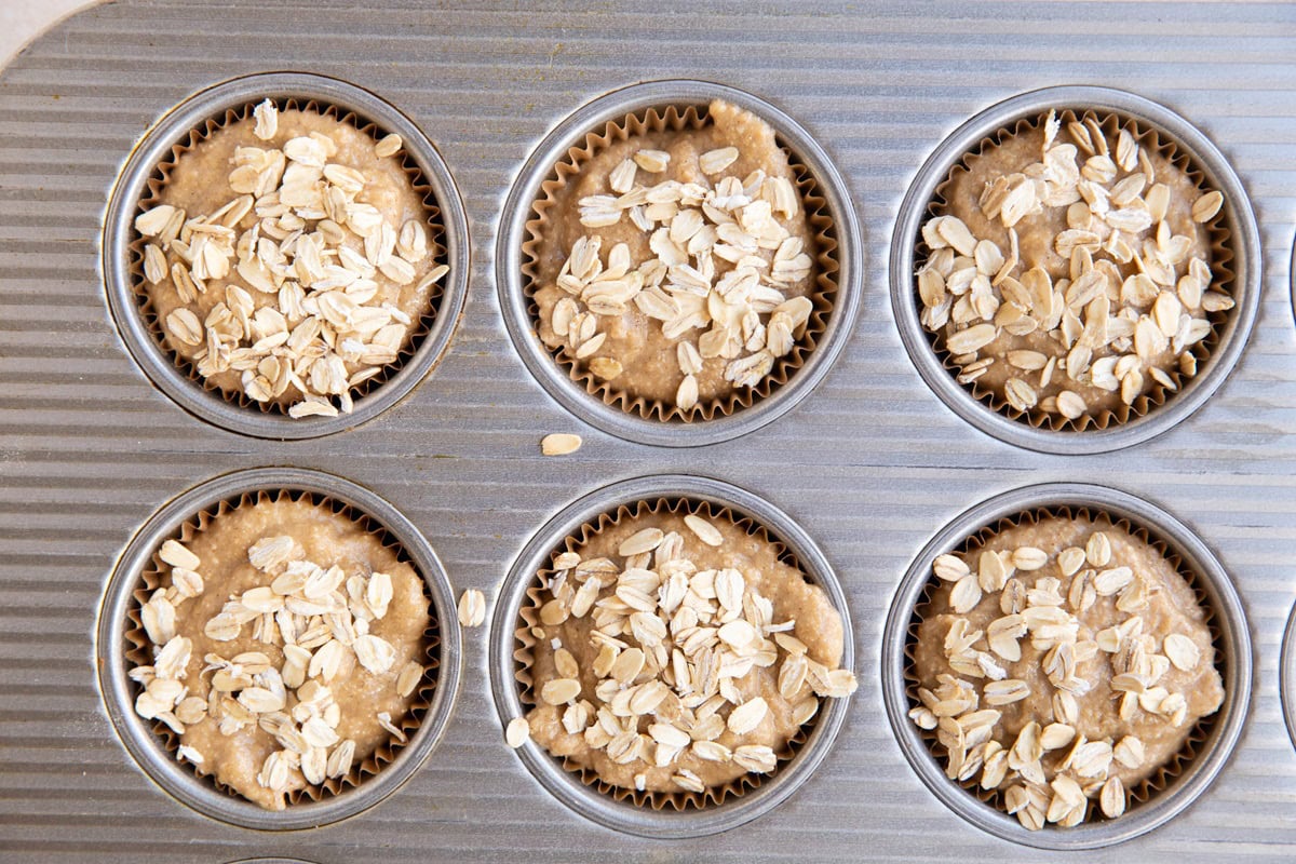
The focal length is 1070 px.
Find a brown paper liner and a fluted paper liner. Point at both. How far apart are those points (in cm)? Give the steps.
Brown paper liner: at (1182, 570), depth ≈ 22.4 cm
Fluted paper liner: at (1216, 270), depth ≈ 22.3 cm
Gap across the image ≈ 6.3 cm
Depth gap = 22.4 - 22.3 = 0.1 cm
Straight-line distance = √(gap across the image² + depth gap²) = √(6.3² + 0.1²) = 6.3 cm
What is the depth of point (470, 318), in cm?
22.0
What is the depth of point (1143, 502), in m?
0.219
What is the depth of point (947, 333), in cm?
22.2
